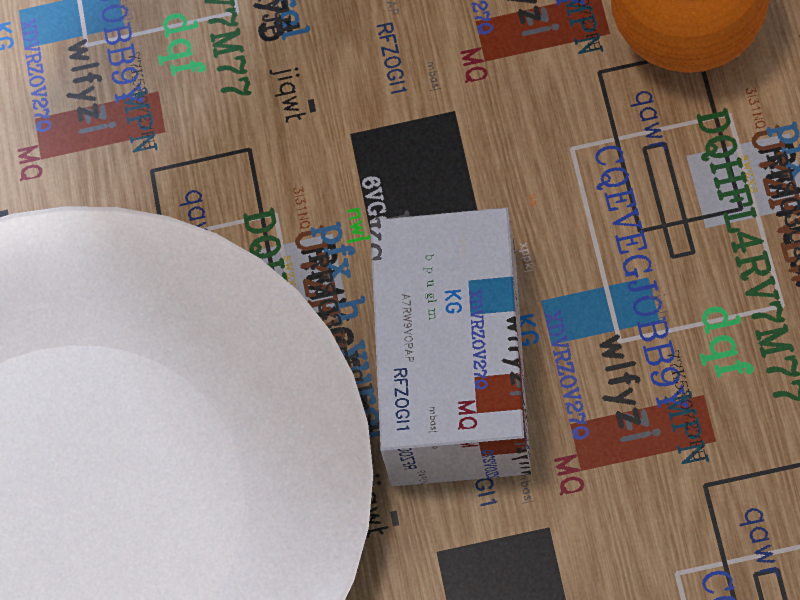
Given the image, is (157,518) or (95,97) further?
(95,97)

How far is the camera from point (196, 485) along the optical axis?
46.17 inches

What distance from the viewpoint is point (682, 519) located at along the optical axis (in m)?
1.147

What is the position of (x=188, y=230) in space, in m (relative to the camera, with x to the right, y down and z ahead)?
(-0.087, -0.029, 1.201)

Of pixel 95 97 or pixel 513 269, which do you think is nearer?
pixel 513 269

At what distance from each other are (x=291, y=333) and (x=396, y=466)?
2.92 inches

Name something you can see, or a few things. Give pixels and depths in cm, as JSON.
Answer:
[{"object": "box", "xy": [449, 348], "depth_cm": 114.9}]

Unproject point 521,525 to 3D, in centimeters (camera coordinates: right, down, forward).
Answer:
(4.8, 8.9, 115.3)

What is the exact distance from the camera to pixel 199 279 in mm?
1199

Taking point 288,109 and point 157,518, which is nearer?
point 157,518

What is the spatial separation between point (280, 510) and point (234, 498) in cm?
2.2

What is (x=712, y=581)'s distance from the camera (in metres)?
1.134

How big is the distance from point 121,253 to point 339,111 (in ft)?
0.379

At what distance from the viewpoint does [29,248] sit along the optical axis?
1.212 meters

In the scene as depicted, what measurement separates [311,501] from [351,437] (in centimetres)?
3.0

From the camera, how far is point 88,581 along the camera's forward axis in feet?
3.804

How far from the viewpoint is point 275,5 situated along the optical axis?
1.275 metres

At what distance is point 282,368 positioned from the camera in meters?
1.179
